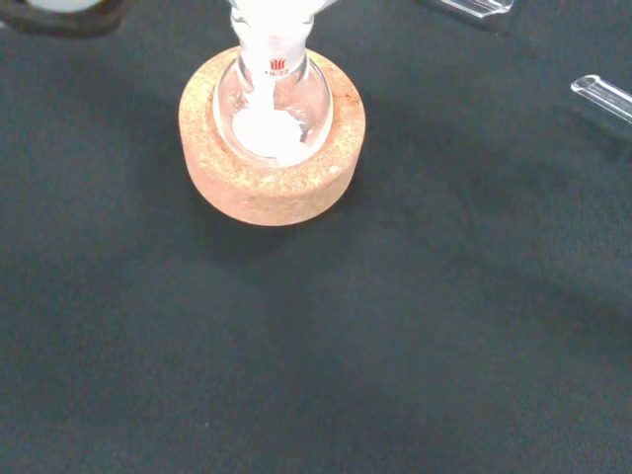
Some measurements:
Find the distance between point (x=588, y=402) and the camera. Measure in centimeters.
24.9 centimeters.
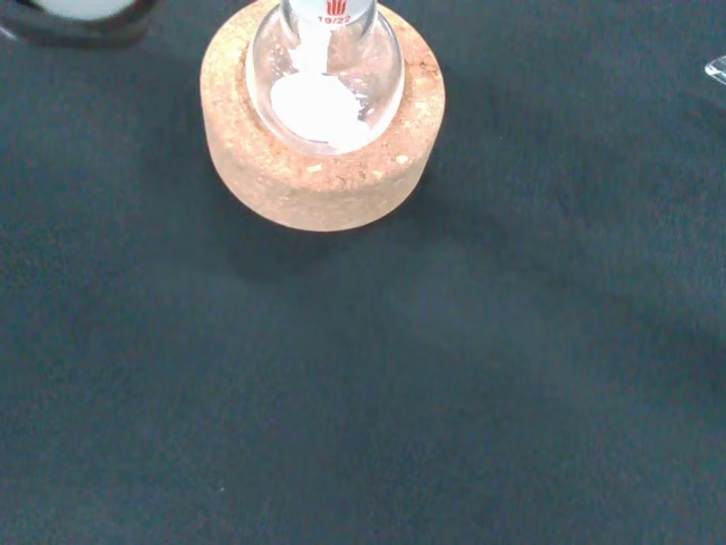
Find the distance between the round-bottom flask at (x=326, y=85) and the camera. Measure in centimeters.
20.8 centimeters.
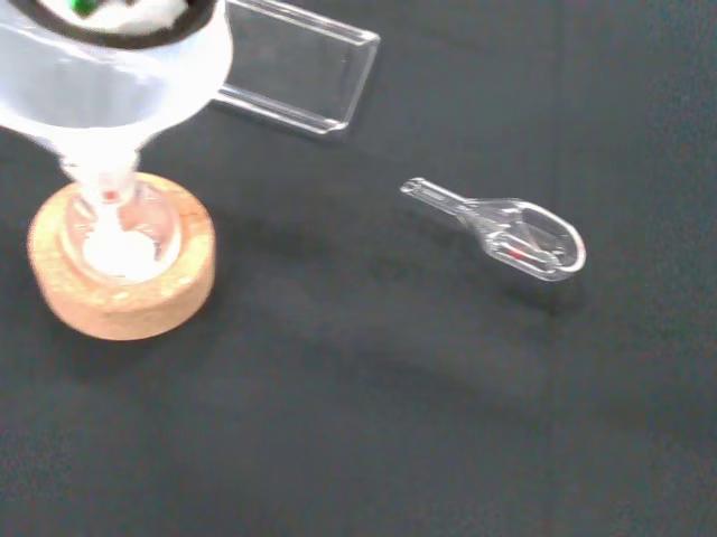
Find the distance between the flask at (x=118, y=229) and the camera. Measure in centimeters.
29.5 centimeters.
